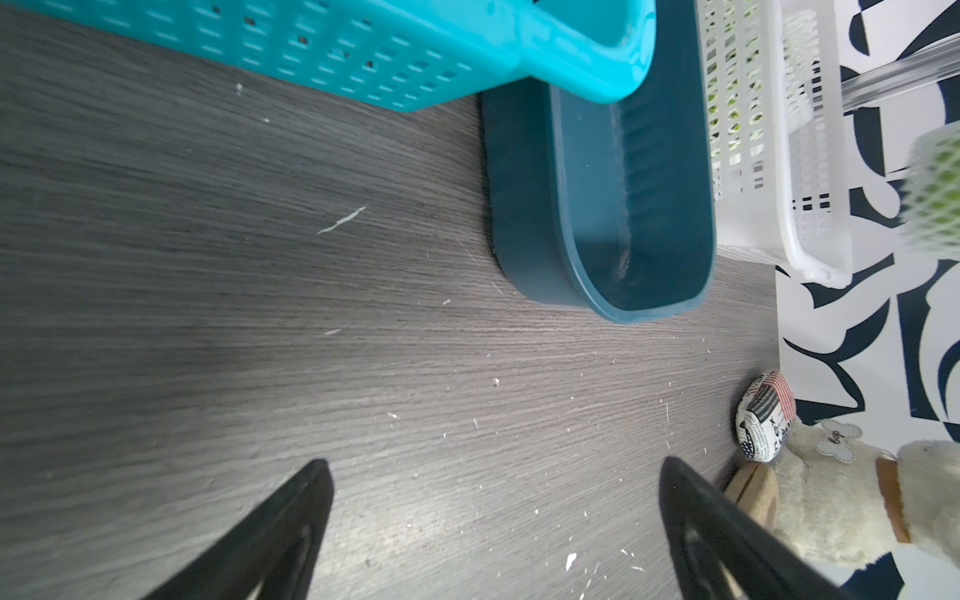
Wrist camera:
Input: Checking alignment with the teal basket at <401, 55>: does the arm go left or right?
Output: left
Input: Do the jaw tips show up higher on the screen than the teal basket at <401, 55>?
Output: no
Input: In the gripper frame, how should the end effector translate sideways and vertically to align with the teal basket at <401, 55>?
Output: left by 27 mm; up by 102 mm
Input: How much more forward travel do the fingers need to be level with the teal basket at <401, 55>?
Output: 62 mm
